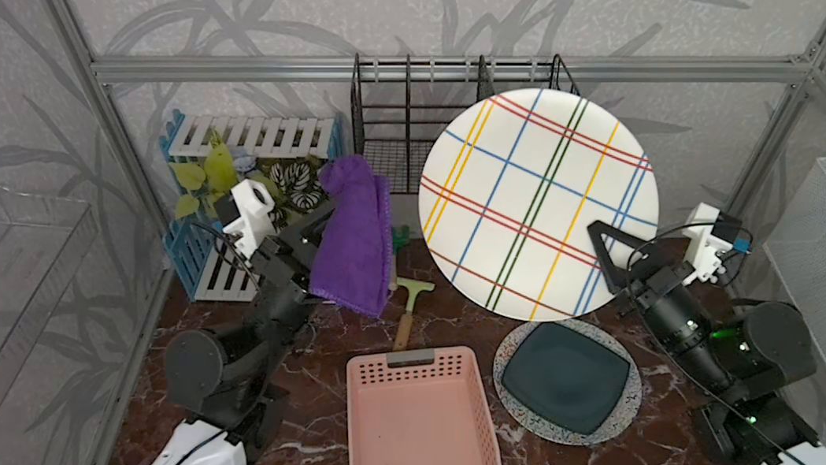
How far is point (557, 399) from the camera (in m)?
0.96
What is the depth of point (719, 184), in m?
1.18
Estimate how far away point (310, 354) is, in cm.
104.6
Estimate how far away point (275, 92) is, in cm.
101.9
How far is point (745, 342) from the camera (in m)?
0.49
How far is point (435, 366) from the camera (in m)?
0.98
